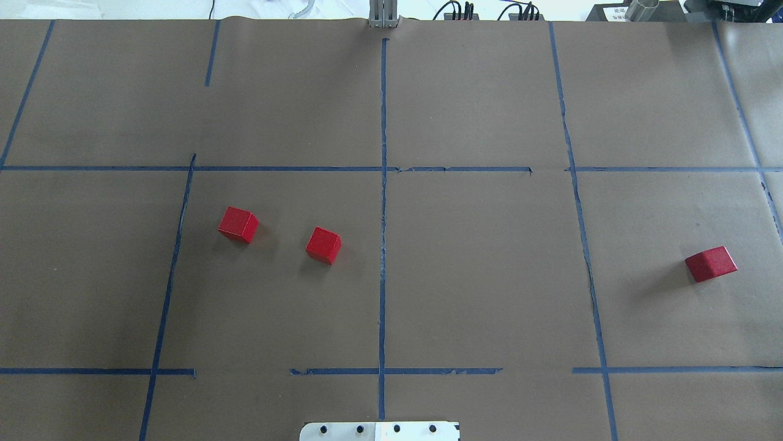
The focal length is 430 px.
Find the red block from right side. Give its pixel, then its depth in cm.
(708, 265), 78.3 cm
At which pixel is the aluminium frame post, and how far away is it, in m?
(383, 13), 0.989 m
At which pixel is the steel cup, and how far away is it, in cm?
(638, 10), 107.4 cm
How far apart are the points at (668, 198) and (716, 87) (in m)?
0.324
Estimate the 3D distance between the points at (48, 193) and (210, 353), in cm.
49.0
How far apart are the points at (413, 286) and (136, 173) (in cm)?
62.3
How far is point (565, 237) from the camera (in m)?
0.853
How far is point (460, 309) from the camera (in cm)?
79.5
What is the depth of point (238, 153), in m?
0.906
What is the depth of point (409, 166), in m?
0.902
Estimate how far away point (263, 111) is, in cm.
94.4
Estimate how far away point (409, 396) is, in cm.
74.0
